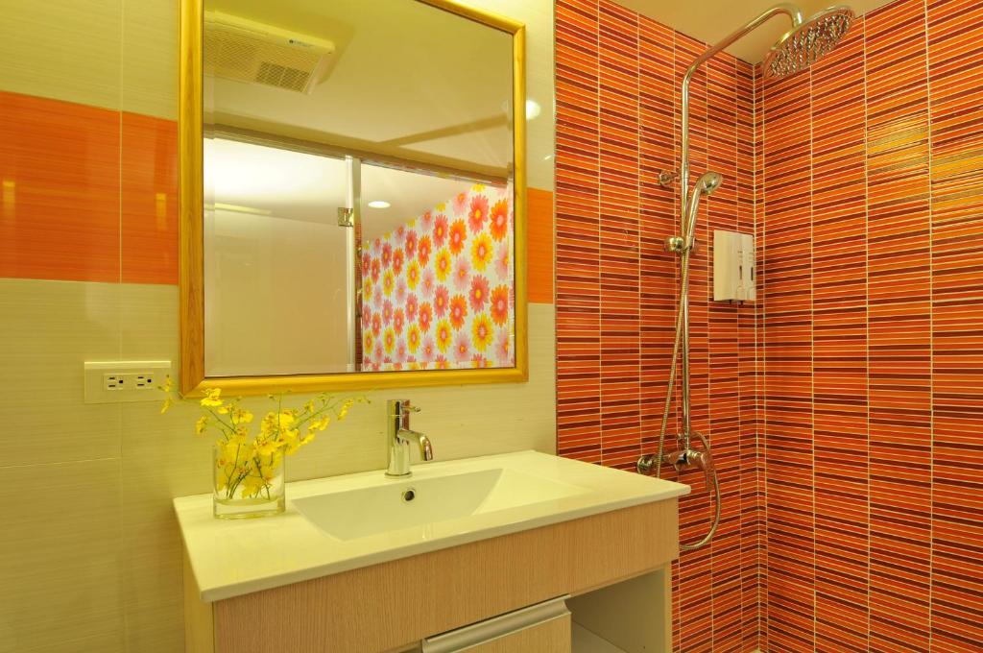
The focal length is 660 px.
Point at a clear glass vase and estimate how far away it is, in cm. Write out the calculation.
Position in the image: (247, 482)
Opposite edges: (215, 445), (275, 514)
Size in the image = √((275 − 215)² + (514 − 445)²) = 91 px
Real size ≈ 12.6 cm
Distance from the camera = focal length × real size ÷ size in the image = 660 × 12.6 ÷ 91 = 91.4 cm
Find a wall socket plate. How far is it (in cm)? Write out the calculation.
Position in the image: (125, 380)
Opposite edges: (85, 383), (170, 373)
Size in the image = √((170 − 85)² + (383 − 373)²) = 86 px
Real size ≈ 12.7 cm
Distance from the camera = focal length × real size ÷ size in the image = 660 × 12.7 ÷ 86 = 97.5 cm
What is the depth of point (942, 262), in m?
1.459
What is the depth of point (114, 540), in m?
0.976
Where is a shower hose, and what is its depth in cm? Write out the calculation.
Position in the image: (668, 407)
Opposite edges: (683, 245), (698, 545)
Size in the image = √((698 − 683)² + (545 − 245)²) = 300 px
Real size ≈ 71.4 cm
Distance from the camera = focal length × real size ÷ size in the image = 660 × 71.4 ÷ 300 = 157.1 cm
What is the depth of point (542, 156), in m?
1.408
